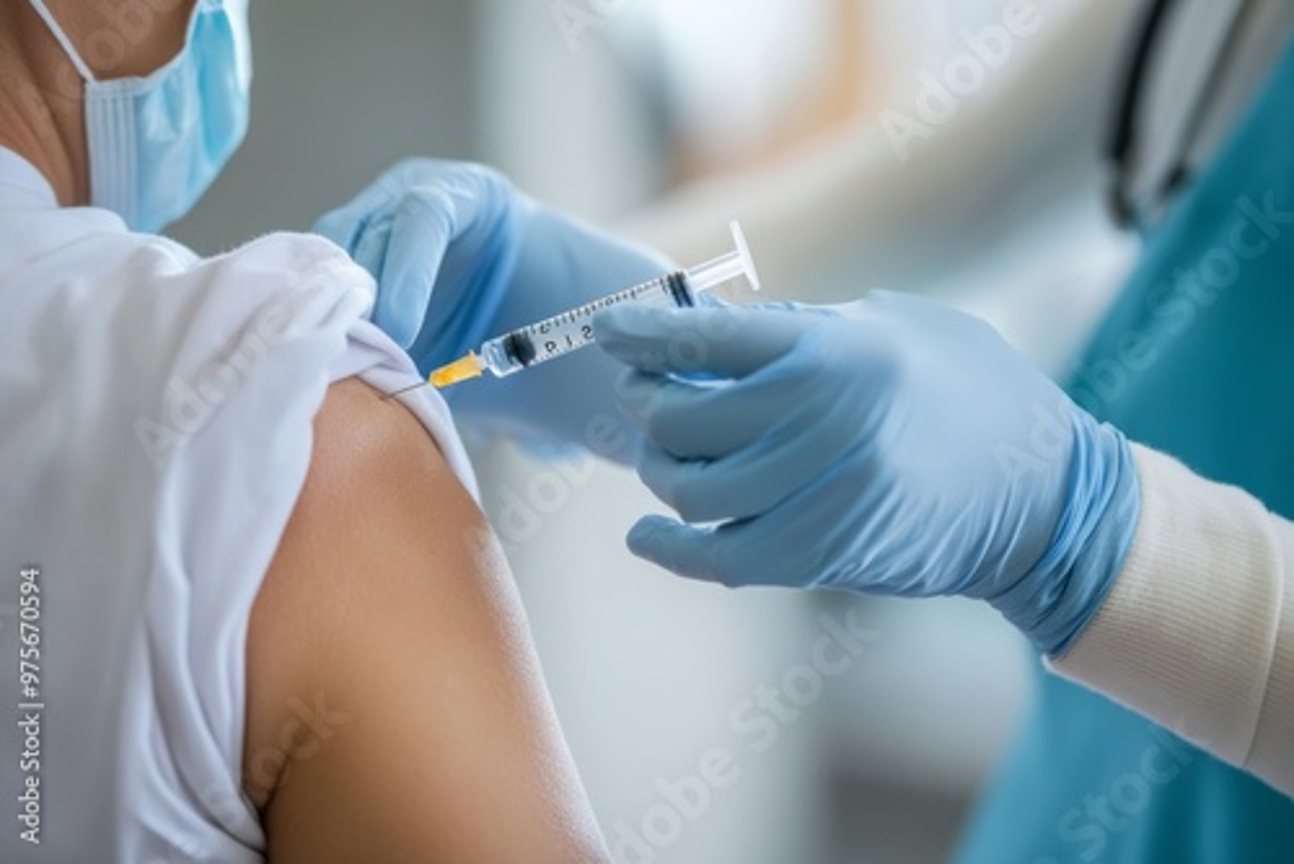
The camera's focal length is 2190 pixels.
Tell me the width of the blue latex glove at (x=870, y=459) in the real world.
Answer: 8.2 cm.
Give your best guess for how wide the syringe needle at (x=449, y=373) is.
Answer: 0.6 cm.
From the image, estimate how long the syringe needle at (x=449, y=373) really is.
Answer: 3.1 cm.
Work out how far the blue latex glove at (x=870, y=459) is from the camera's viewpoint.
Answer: 59.2 cm.
